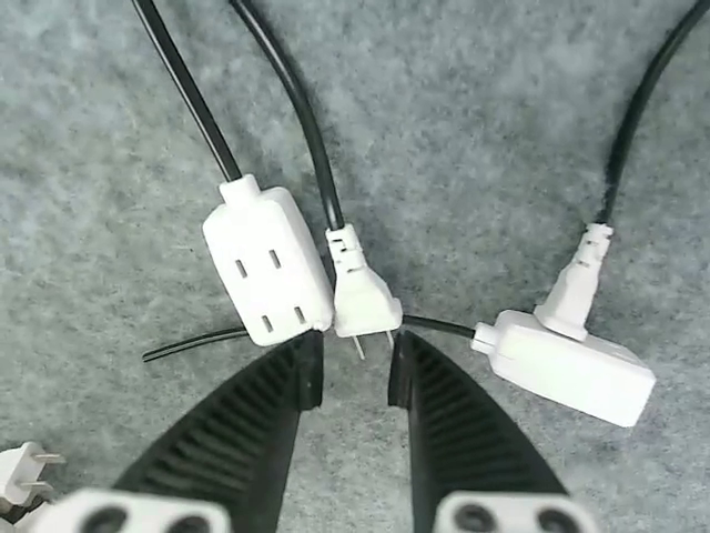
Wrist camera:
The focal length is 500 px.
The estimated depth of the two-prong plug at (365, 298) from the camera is one hundred seventy-two millimetres.
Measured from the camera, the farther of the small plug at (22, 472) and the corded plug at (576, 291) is the small plug.
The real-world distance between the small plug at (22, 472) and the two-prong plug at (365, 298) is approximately one hundred seventy-six millimetres.
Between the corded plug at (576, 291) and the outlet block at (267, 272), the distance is one hundred five millimetres.
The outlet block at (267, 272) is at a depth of one hundred sixty-five millimetres.
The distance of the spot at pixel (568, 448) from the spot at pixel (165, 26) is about two hundred twenty-six millimetres.
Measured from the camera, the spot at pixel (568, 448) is two hundred twenty millimetres away.
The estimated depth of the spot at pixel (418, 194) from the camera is one hundred seventy-seven millimetres.
